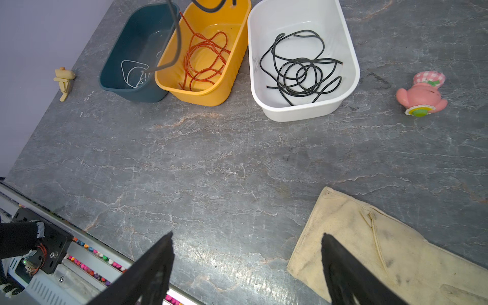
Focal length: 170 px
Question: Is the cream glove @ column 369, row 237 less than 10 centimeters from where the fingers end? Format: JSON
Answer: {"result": false}

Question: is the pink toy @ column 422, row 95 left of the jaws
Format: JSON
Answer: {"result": false}

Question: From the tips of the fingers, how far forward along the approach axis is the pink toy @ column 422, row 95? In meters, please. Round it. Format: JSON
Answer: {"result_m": 0.19}

